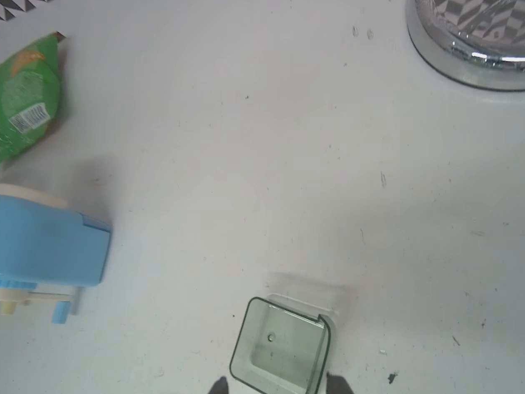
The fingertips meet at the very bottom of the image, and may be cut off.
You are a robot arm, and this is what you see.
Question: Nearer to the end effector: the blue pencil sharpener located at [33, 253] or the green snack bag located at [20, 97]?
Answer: blue pencil sharpener

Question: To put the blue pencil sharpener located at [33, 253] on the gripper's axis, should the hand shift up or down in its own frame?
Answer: down

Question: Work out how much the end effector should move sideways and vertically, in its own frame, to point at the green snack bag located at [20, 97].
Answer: left by 10.6 inches, then up by 2.8 inches

